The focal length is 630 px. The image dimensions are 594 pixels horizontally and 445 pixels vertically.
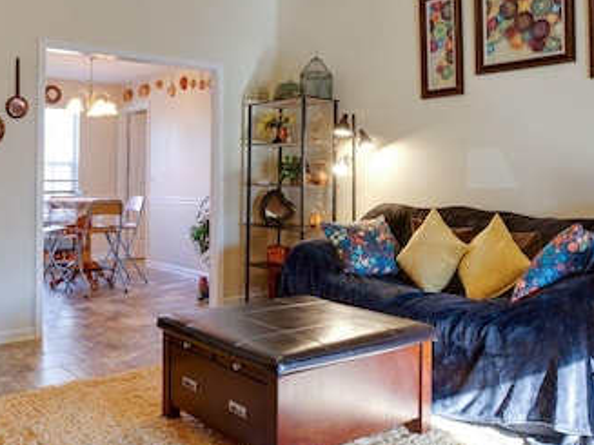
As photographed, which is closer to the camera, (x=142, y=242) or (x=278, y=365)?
(x=278, y=365)

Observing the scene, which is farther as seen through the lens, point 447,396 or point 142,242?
point 142,242

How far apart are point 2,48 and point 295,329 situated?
2870 millimetres

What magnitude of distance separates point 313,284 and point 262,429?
1.53 m

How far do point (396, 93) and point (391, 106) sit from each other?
10 centimetres

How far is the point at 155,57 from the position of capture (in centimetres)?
472

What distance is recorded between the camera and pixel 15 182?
4.17 m

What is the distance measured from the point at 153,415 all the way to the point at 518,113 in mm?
2657

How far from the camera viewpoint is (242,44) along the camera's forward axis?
5254 millimetres

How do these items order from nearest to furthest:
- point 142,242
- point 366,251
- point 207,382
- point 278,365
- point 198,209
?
point 278,365 → point 207,382 → point 366,251 → point 198,209 → point 142,242

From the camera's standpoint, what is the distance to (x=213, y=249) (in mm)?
5264

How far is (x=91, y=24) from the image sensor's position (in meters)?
4.39

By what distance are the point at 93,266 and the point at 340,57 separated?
11.3 feet

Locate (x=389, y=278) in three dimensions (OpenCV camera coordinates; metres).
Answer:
(0.55, 0.33, 3.83)

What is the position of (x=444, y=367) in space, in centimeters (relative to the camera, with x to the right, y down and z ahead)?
(66, 65, 295)

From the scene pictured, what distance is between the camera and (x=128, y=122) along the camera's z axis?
852cm

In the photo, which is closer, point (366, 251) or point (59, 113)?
point (366, 251)

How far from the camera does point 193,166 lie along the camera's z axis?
276 inches

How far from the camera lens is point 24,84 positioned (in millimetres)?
4142

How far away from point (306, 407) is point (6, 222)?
2742mm

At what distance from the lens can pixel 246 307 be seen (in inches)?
118

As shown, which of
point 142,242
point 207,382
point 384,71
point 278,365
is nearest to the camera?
point 278,365

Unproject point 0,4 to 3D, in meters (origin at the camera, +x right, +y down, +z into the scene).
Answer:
(-1.95, -1.44, 4.00)
